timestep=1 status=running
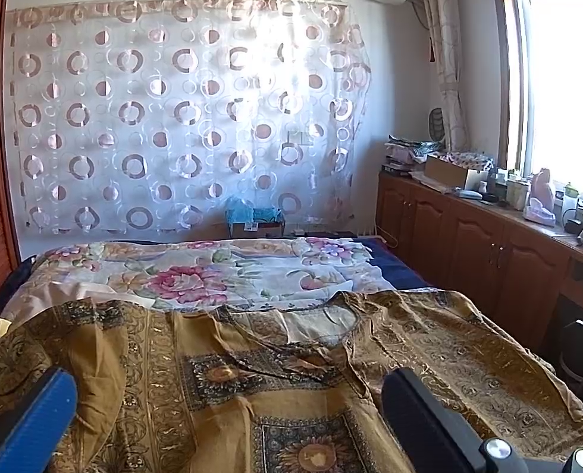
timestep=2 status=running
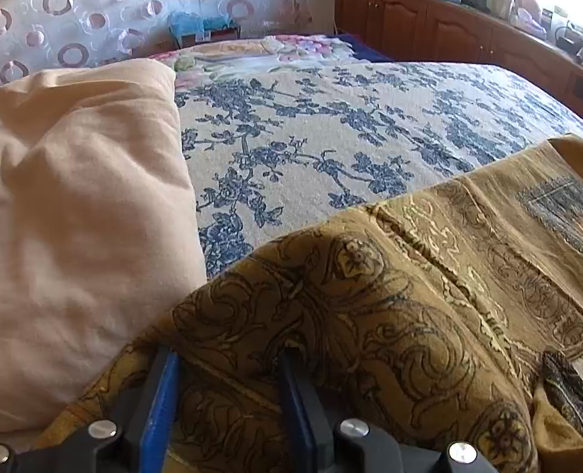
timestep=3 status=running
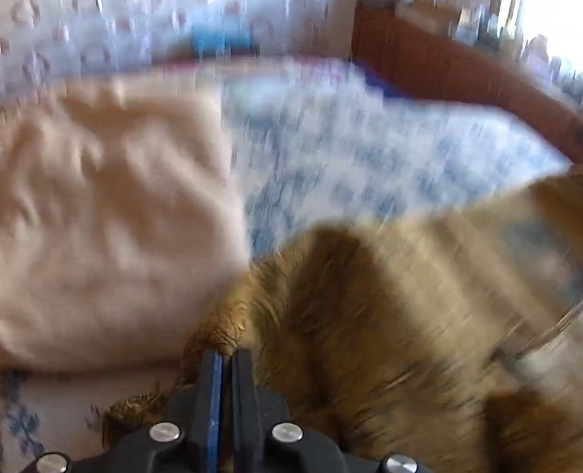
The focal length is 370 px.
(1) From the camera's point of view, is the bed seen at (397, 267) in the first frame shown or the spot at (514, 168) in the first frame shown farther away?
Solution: the spot at (514, 168) in the first frame shown
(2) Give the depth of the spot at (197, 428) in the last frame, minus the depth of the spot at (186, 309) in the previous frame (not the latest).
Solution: -0.04 meters
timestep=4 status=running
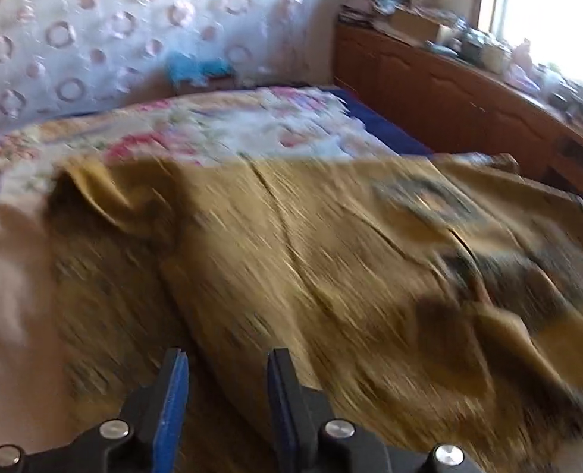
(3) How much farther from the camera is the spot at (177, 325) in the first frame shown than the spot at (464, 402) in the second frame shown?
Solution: 0.33 meters
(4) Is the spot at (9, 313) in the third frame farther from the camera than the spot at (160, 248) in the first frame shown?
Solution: nope
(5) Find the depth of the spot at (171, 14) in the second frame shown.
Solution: 1.60 meters
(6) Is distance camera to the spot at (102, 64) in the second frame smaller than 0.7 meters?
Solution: nope
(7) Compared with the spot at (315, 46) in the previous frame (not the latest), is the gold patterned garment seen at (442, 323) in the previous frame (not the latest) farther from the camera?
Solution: nope
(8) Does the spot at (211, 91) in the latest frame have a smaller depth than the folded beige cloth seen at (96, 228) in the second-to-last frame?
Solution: nope
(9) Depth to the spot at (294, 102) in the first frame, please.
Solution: 2.13 meters
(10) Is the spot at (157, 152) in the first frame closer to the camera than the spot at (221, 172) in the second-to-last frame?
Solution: nope
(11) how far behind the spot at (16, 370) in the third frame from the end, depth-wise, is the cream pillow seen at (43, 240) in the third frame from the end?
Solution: 0.03 meters
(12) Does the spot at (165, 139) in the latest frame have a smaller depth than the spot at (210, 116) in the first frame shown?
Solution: yep
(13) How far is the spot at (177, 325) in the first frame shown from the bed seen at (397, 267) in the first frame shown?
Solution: 1.17 meters
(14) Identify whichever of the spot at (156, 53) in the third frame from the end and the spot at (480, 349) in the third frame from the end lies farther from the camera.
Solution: the spot at (156, 53) in the third frame from the end
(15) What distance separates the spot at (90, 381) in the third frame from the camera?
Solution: 0.14 meters
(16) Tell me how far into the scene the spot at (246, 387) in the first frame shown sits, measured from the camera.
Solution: 0.32 meters
